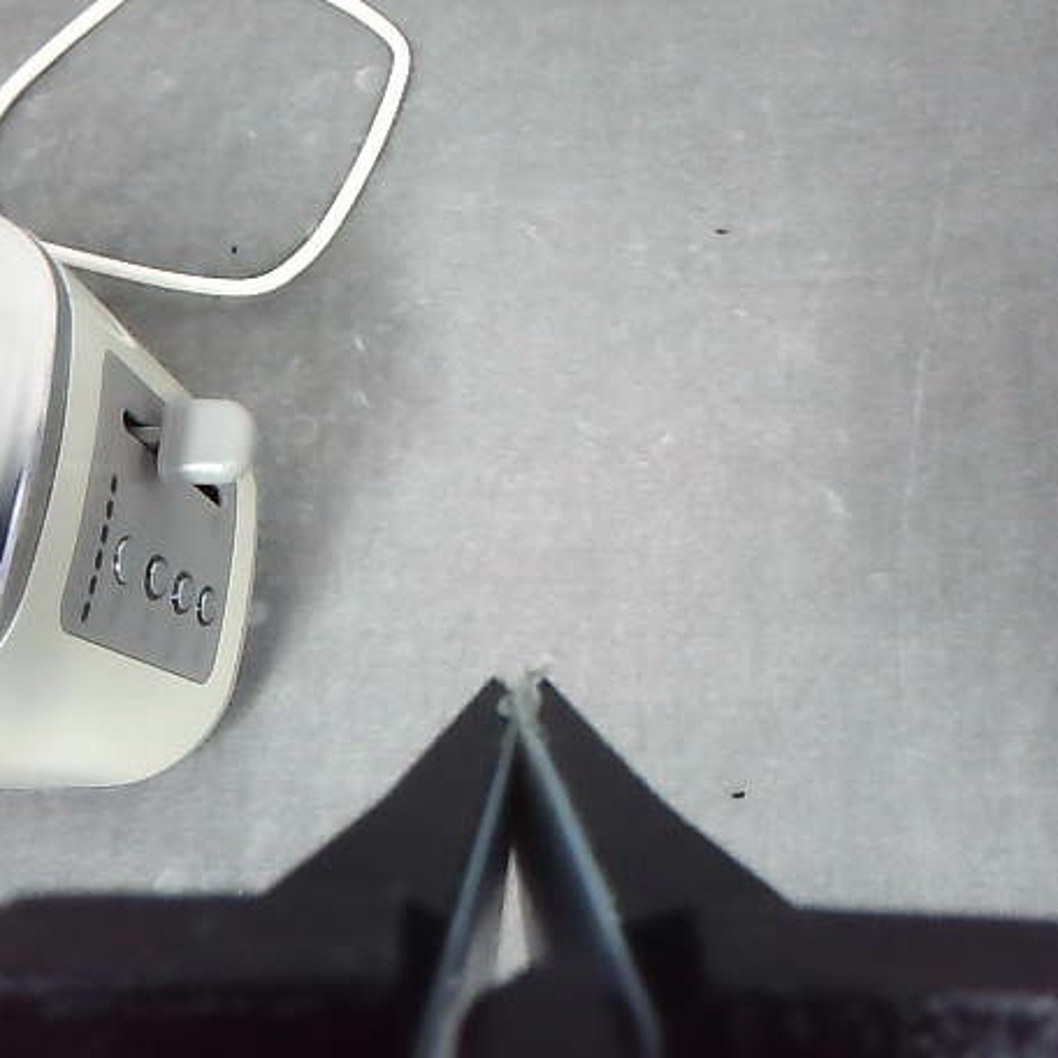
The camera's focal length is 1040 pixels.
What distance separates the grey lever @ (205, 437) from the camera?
31.2cm
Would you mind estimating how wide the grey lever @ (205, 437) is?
3.6cm
